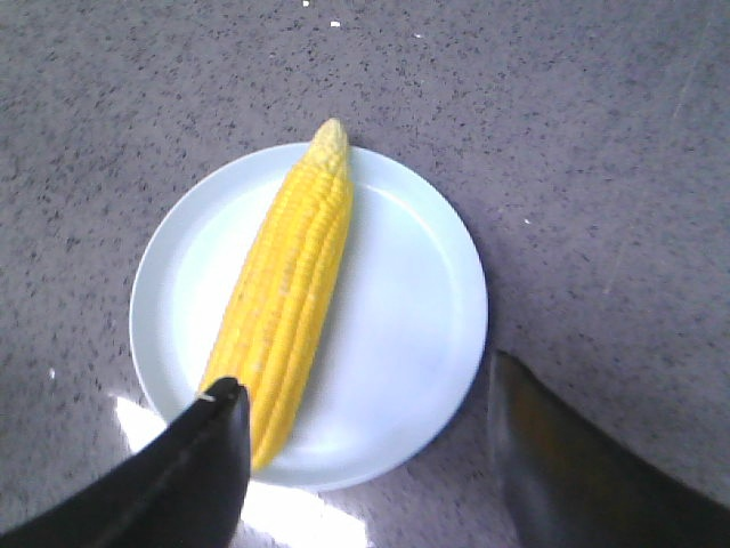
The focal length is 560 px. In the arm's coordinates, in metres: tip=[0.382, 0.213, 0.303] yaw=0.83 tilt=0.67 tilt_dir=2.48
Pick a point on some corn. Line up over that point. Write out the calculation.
Corn: at (267, 341)
Going straight down, the gripper lands at: (397, 429)
Error right in the image: about -0.056 m
Error up in the image: about 0.037 m
Image right, in the arm's axes = (cos(yaw), sin(yaw)) = (cos(0.83), sin(0.83)) = (0.675, 0.738)
Image up, in the arm's axes = (-sin(yaw), cos(yaw)) = (-0.738, 0.675)
Move = error right * image right + error up * image up = -0.056 * (0.675, 0.738) + 0.037 * (-0.738, 0.675) = (-0.065, -0.016) m
Target = tip + move = (0.382, 0.213) + (-0.065, -0.016) = (0.317, 0.197) m
Distance to move = sqrt((-0.065)^2 + (-0.016)^2) = 0.067 m
Lined up before moving (within 0.02 m)? 0.067 >= 0.02, so no
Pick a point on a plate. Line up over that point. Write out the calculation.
Plate: at (402, 347)
Going straight down, the gripper lands at: (397, 429)
Error right in the image: about 0.003 m
Error up in the image: about 0.041 m
Image right, in the arm's axes = (cos(yaw), sin(yaw)) = (cos(0.83), sin(0.83)) = (0.675, 0.738)
Image up, in the arm's axes = (-sin(yaw), cos(yaw)) = (-0.738, 0.675)
Move = error right * image right + error up * image up = 0.003 * (0.675, 0.738) + 0.041 * (-0.738, 0.675) = (-0.028, 0.030) m
Target = tip + move = (0.382, 0.213) + (-0.028, 0.030) = (0.354, 0.243) m
Distance to move = sqrt((-0.028)^2 + 0.030^2) = 0.041 m
Lined up before moving (within 0.02 m)? 0.041 >= 0.02, so no
